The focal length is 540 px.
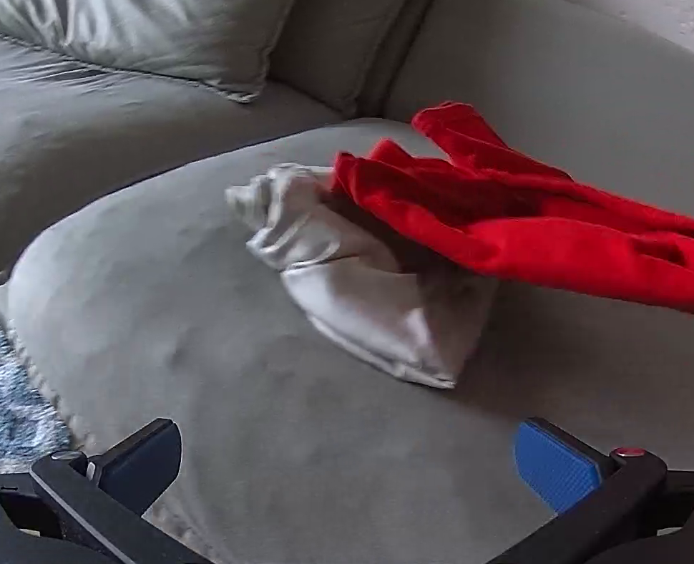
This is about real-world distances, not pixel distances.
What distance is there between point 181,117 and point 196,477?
496 millimetres

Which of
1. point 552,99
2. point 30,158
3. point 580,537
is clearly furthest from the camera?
point 552,99

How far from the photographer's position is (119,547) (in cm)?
6.5

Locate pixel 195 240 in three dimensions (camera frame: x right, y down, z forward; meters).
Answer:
(-0.119, -0.033, 0.406)

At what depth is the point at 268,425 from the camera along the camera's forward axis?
28.6 centimetres

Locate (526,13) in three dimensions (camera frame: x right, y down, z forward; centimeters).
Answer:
(27.3, -41.3, 70.9)

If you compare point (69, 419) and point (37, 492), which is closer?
point (37, 492)

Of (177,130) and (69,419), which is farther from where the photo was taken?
(177,130)

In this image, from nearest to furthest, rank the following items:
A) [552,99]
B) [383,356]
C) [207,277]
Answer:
1. [383,356]
2. [207,277]
3. [552,99]

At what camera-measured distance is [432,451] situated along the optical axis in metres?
0.283

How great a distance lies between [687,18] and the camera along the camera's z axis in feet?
2.078

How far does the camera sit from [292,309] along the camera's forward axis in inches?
14.02

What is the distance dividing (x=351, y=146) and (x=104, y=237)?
34.7 centimetres

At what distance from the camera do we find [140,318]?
1.100ft

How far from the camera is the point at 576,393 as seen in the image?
0.350 meters

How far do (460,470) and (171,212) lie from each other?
0.315 m

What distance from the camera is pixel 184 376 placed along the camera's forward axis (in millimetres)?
305

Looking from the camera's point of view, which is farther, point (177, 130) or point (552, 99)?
point (552, 99)

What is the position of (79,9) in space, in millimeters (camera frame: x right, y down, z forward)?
(-494, -503, 795)

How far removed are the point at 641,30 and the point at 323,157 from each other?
0.516 m

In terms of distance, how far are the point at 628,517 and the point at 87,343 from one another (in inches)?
13.42

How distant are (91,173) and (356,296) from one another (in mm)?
368

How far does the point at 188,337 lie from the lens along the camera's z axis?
32.4cm
